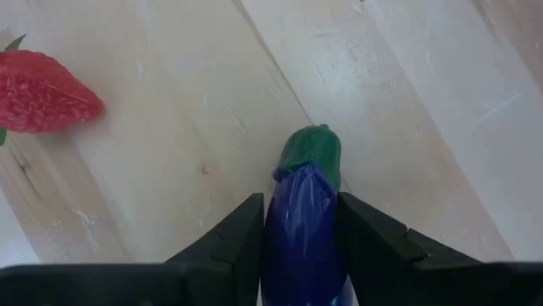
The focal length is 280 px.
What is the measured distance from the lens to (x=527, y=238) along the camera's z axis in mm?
113

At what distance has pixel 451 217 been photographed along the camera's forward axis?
0.379 ft

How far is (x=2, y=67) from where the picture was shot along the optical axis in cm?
9.9

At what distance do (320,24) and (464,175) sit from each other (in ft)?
0.28

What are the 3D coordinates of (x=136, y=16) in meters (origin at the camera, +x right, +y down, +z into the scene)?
(-0.059, -0.060, 0.125)

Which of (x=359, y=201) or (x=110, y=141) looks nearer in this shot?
(x=359, y=201)

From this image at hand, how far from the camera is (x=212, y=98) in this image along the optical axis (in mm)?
122

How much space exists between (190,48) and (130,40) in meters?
0.03

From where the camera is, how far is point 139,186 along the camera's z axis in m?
0.12

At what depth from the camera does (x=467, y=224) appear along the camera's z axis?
11.5 centimetres

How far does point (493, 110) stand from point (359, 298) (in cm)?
9.5

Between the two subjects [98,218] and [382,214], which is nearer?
[382,214]

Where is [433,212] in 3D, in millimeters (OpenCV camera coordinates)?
(67, 25, 116)

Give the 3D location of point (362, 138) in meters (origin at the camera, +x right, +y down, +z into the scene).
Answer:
(0.038, -0.006, 0.118)

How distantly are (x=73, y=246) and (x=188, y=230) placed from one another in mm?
52

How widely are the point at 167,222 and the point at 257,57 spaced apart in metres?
0.08

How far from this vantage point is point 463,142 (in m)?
0.12

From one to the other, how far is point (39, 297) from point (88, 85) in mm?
113

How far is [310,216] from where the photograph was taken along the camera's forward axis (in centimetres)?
8.8

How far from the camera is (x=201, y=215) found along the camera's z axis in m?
0.12
